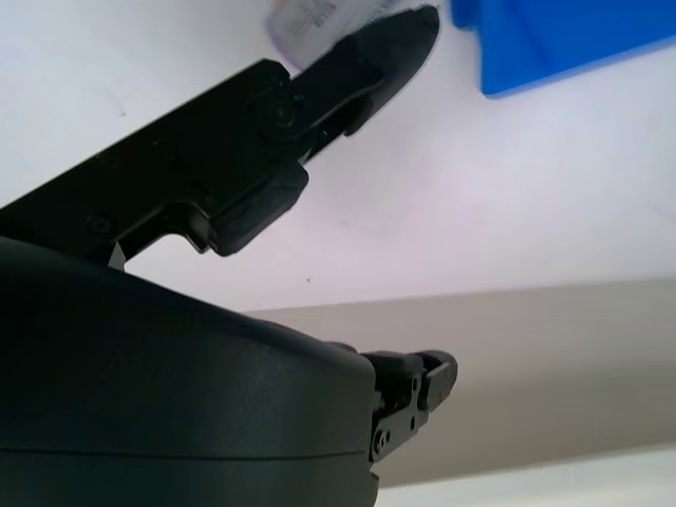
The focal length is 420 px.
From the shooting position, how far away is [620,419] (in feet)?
1.73

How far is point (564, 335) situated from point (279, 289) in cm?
39.4

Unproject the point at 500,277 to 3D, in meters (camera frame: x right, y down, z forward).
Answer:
(0.208, 0.031, 0.562)

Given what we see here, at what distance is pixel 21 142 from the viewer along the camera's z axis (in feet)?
0.98

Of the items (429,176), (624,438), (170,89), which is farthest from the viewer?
(624,438)

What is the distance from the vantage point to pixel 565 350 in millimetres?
562

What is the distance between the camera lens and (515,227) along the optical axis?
46.2cm

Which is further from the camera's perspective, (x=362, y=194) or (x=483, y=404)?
(x=483, y=404)

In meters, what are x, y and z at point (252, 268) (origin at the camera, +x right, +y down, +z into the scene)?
(-0.108, 0.016, 0.479)

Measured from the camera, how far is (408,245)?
0.47 meters

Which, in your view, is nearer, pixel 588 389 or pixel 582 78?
pixel 582 78

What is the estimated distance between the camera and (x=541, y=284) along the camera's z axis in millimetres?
594

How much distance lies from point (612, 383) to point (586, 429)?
73mm

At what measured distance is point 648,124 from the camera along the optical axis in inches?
13.82

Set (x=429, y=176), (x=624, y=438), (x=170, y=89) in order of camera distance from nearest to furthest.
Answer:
1. (x=170, y=89)
2. (x=429, y=176)
3. (x=624, y=438)

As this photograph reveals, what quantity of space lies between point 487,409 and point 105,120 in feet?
1.69

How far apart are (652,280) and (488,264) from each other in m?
0.28

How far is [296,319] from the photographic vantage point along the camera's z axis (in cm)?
57.0

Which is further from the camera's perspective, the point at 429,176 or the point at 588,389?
the point at 588,389

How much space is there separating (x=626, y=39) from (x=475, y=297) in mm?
410

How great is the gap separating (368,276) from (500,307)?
0.21 metres

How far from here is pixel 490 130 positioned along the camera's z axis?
338mm

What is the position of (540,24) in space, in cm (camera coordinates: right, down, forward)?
(10.8, -12.9, 23.0)
